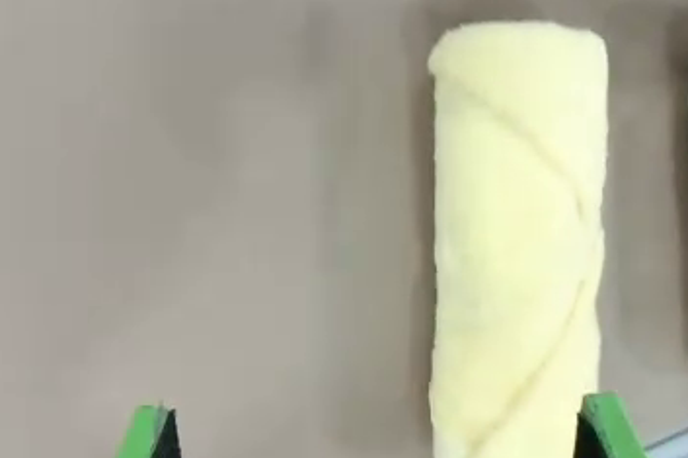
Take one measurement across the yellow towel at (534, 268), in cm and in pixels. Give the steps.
Actual span ≈ 7.5 cm
Opposite edges: (435, 268), (601, 268)
Span in the image = 601 - 435 = 166 px
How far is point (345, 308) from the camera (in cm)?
33.6
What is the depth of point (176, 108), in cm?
29.9
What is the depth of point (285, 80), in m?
0.31
